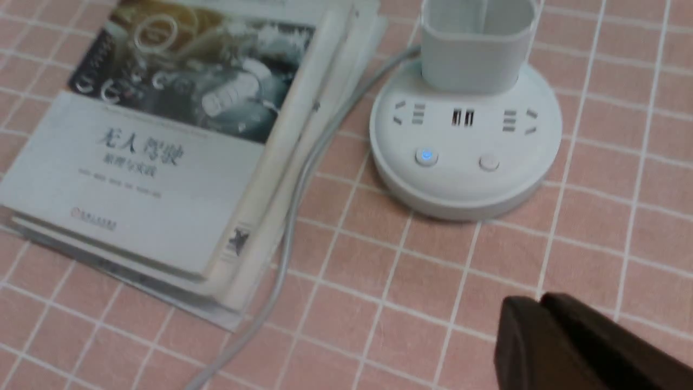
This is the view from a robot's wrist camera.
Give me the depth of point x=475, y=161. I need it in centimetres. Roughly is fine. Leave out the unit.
33
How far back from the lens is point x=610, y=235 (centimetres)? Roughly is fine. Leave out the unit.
33
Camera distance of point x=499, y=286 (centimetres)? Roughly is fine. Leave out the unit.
33
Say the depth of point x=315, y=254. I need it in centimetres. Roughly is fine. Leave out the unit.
35
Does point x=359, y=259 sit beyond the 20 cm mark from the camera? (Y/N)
Y
